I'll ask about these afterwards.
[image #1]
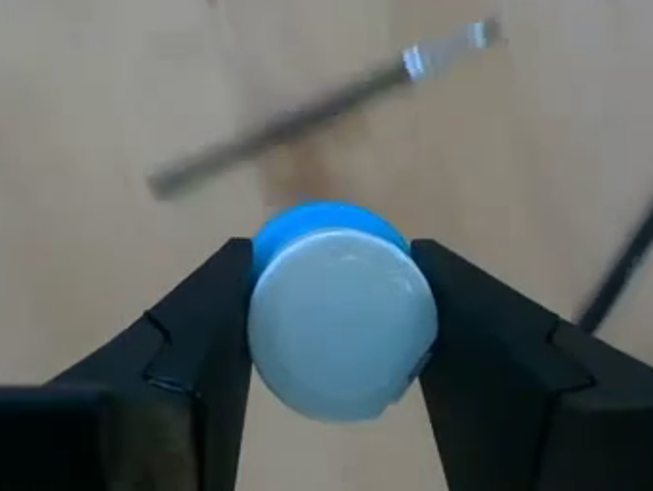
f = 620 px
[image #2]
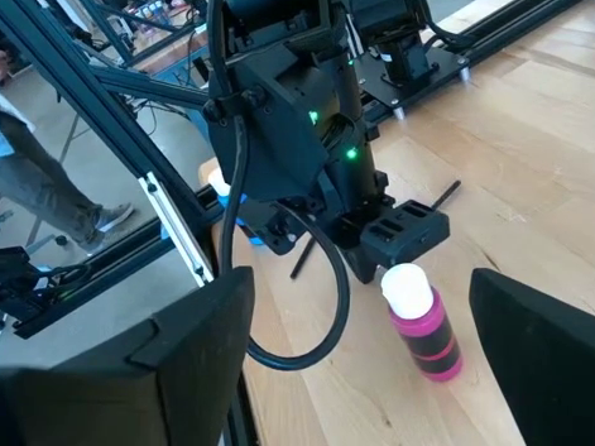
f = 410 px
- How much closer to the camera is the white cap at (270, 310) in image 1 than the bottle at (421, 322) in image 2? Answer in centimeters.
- 16 cm
